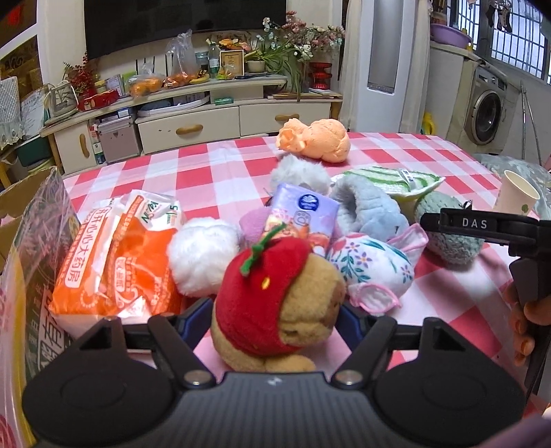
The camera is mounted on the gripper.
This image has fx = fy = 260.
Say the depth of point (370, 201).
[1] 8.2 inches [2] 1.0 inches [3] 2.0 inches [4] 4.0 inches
[1]
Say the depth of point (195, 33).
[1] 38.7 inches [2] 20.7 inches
[1]
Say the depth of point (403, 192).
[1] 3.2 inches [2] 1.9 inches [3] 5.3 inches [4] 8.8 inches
[4]
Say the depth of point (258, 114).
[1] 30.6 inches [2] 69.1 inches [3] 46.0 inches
[3]
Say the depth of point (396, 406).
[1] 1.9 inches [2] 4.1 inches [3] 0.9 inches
[1]
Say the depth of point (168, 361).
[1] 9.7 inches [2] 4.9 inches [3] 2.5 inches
[3]
